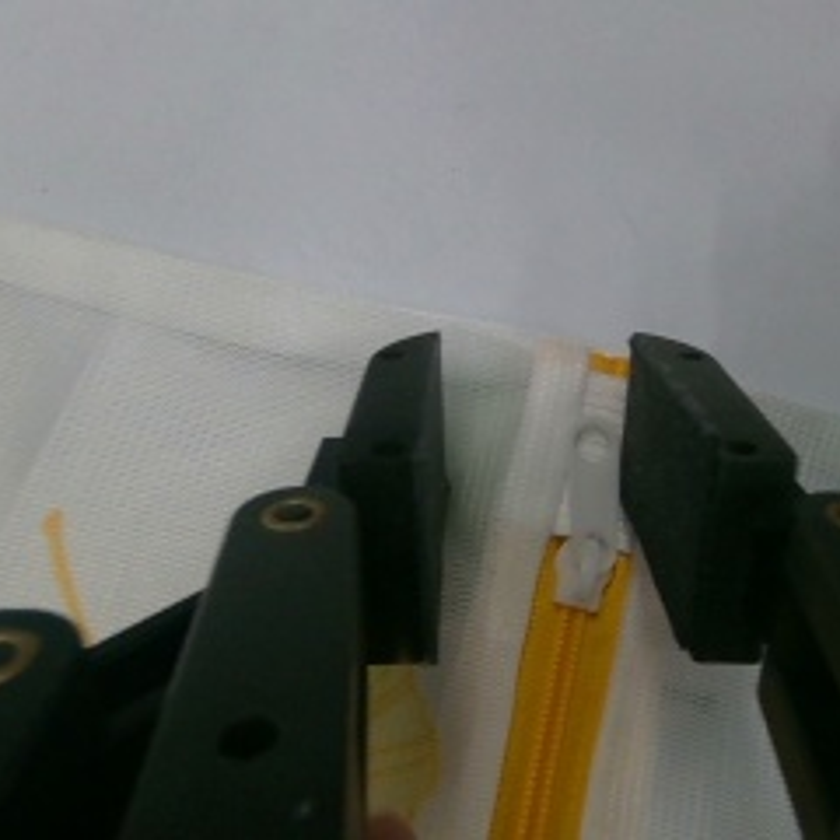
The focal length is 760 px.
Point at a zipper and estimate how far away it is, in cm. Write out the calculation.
Location: (579, 610)
Opposite edges: (537, 594), (623, 612)
Apparent span = √((623 - 537)² + (612 - 594)²) = 88 px
Real span ≈ 1.2 cm
Distance = focal length · real span / apparent span = 760 · 1.2 / 88 = 10.4 cm
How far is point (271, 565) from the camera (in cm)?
6.5
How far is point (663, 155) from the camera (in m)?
0.134
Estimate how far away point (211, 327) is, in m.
0.112
